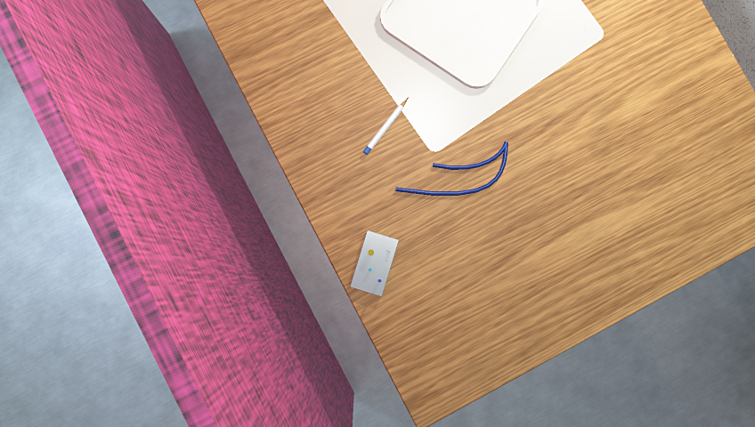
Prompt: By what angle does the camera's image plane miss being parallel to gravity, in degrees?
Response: about 85 degrees

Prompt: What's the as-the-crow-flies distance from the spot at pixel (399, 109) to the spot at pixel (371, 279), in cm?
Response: about 27.6 centimetres

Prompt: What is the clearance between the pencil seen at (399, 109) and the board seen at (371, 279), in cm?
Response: about 12.2 centimetres

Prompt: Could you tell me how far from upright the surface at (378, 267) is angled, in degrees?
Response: about 90 degrees

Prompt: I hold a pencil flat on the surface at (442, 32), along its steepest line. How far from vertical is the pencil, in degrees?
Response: about 90 degrees

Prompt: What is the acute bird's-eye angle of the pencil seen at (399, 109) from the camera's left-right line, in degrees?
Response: about 53 degrees

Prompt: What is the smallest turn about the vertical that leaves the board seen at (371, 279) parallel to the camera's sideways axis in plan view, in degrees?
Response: about 73 degrees

